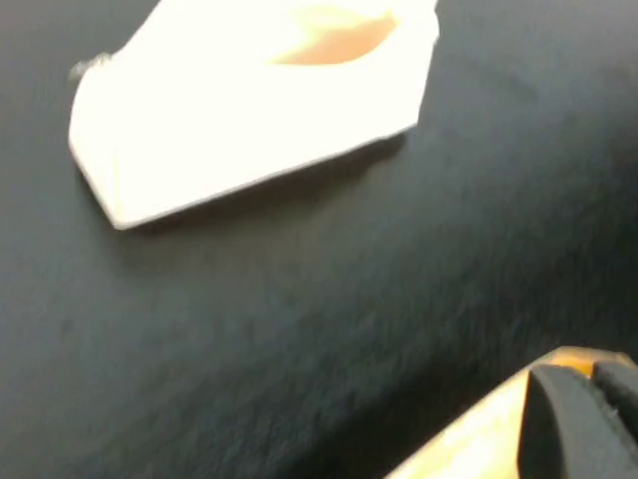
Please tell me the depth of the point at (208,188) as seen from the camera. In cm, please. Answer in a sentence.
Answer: Along the camera's viewing axis, the point at (208,188) is 39.4 cm out.
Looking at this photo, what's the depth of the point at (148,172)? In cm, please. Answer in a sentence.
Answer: Relative to the camera, the point at (148,172) sits at a depth of 36.7 cm.
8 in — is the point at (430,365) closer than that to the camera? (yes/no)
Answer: no
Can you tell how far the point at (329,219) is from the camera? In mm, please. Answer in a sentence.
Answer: From the lens, the point at (329,219) is about 420 mm away.
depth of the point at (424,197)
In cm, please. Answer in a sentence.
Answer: The depth of the point at (424,197) is 44.0 cm.
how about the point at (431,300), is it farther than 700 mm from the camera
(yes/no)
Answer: no
